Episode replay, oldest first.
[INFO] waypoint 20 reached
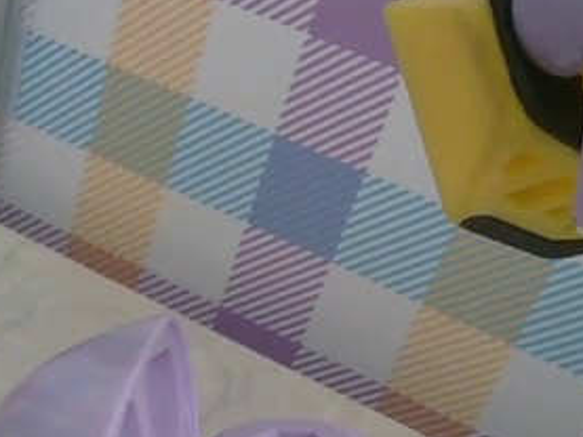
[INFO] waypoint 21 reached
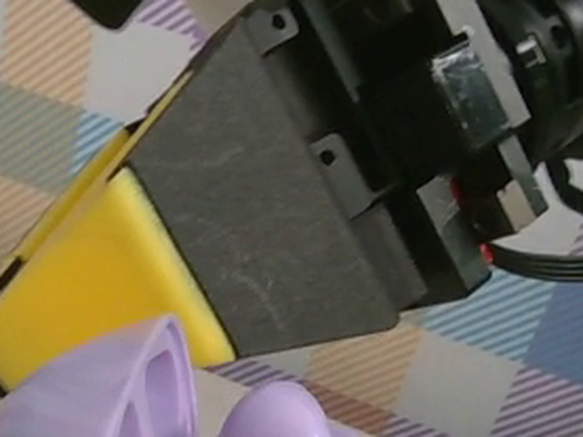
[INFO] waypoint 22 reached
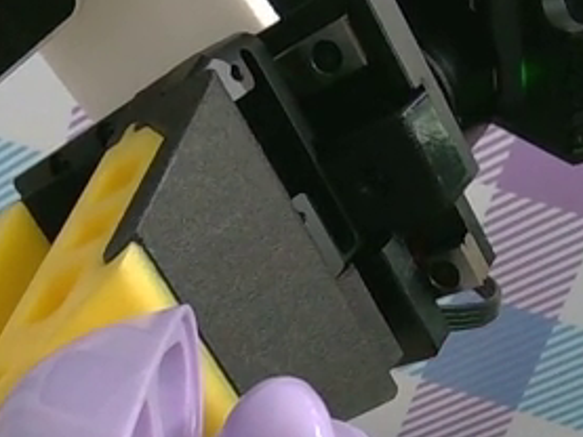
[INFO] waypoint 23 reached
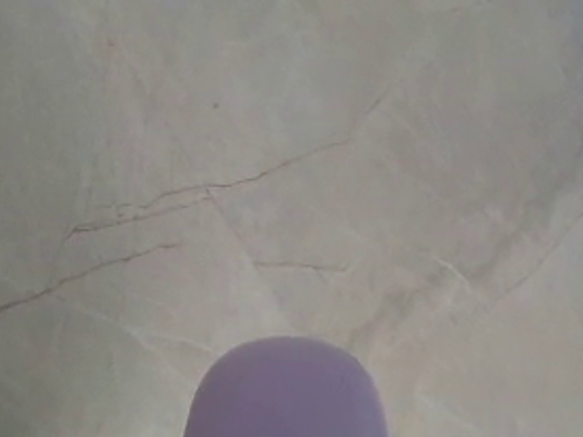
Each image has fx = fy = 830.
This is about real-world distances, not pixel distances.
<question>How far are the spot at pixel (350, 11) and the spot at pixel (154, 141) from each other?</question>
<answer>65mm</answer>
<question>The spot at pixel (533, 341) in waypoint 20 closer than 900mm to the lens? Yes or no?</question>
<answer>yes</answer>
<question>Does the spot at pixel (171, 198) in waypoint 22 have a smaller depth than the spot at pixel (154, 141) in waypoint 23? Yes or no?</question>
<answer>yes</answer>
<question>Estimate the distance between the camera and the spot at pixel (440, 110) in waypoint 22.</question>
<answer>151mm</answer>
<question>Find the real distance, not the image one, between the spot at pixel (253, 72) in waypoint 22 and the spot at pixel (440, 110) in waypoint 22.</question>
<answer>34mm</answer>
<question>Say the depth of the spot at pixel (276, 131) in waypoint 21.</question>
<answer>142mm</answer>
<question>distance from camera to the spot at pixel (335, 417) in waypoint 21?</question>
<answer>760mm</answer>
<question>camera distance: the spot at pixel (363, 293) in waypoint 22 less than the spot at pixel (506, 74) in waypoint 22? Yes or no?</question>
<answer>yes</answer>
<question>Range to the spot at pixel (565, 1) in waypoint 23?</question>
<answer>271mm</answer>
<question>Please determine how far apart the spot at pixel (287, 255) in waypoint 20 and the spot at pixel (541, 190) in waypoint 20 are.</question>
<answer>655mm</answer>
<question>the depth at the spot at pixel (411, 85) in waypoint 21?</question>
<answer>152mm</answer>
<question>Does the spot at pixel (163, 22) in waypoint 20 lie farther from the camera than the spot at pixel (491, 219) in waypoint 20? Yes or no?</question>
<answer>yes</answer>
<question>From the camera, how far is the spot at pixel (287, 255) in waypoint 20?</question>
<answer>763mm</answer>
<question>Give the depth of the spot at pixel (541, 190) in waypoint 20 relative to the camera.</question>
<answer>110mm</answer>
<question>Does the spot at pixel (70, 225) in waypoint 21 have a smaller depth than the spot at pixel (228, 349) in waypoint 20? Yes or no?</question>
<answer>yes</answer>
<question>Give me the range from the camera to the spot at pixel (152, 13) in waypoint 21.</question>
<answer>723mm</answer>
